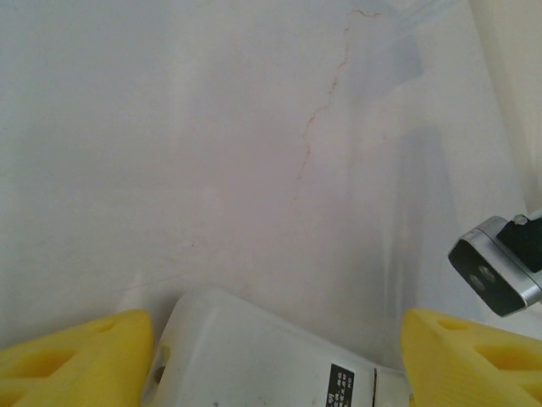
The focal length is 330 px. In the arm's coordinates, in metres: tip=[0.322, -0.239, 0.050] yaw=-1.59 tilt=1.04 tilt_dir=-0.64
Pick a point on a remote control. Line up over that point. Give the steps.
Remote control: pixel (262, 360)
Going straight down, the gripper lands at: (240, 326)
Offset right in the picture ~ 0.009 m
Offset up in the picture ~ -0.011 m
Picture right, in the arm's axes = (cos(yaw), sin(yaw)) = (cos(-1.59), sin(-1.59)) = (-0.019, -1.000)
Picture up, in the arm's axes = (-sin(yaw), cos(yaw)) = (1.000, -0.019)
Move = offset right * picture right + offset up * picture up = 0.009 * (-0.019, -1.000) + (-0.011) * (1.000, -0.019) = (-0.011, -0.009) m
New position = tip + move = (0.322, -0.239) + (-0.011, -0.009) = (0.311, -0.248) m
Length of the move = sqrt((-0.011)**2 + (-0.009)**2) = 0.014 m
Lined up before moving (within 0.02 m)? 0.014 < 0.02, so yes
